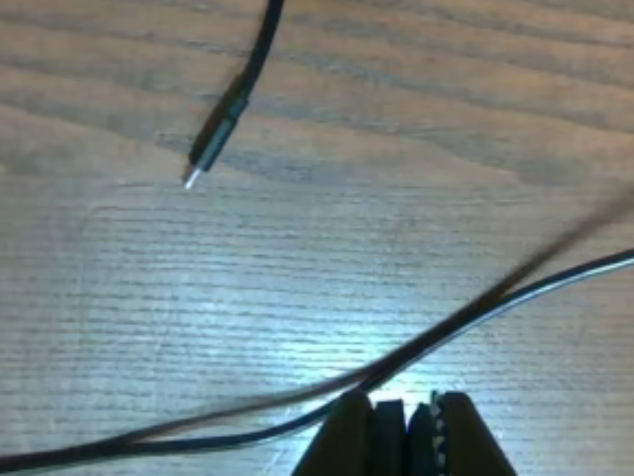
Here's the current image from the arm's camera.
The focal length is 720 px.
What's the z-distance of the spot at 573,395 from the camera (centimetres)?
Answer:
around 25.2 cm
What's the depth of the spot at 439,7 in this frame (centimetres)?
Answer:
around 21.3 cm
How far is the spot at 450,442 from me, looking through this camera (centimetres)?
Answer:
around 7.8 cm
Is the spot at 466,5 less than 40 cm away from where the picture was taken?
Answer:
yep
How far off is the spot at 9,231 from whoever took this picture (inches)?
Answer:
around 9.2 in
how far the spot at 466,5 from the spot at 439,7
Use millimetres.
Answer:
around 8 mm
